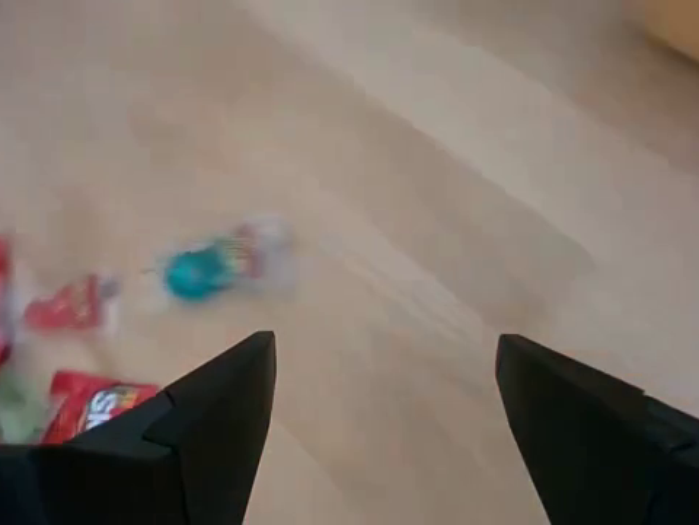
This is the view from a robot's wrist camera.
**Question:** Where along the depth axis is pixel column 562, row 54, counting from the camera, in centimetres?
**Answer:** 20.1 centimetres, roughly.

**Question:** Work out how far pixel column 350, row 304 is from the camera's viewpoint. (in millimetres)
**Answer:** 210 millimetres from the camera.

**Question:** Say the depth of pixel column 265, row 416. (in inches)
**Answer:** It's about 3.8 inches away.

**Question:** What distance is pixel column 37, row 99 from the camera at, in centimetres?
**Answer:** Pixel column 37, row 99 sits about 29.5 centimetres away.

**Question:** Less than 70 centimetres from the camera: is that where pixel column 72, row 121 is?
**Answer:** Yes.

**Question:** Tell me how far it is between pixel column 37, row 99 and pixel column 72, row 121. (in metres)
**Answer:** They're about 0.037 metres apart.

